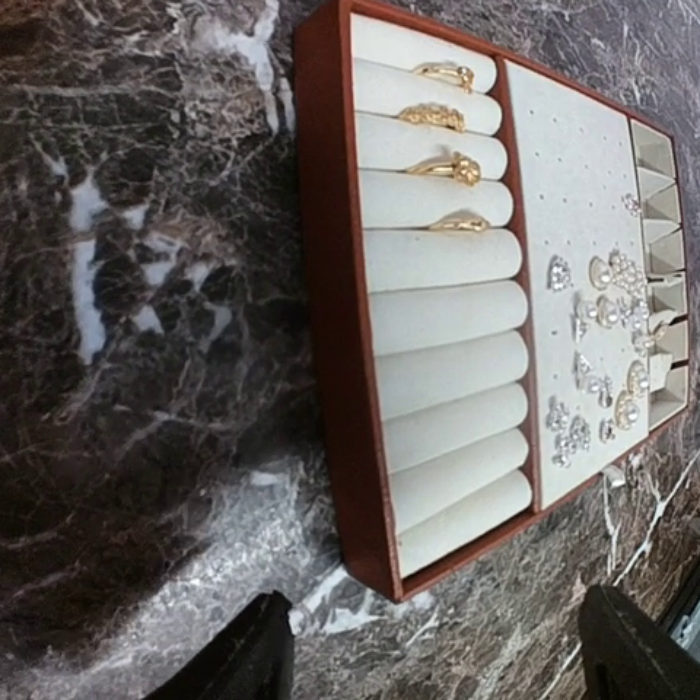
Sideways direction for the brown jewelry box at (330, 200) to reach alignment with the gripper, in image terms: right.
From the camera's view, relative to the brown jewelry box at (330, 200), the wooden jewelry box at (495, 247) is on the right.
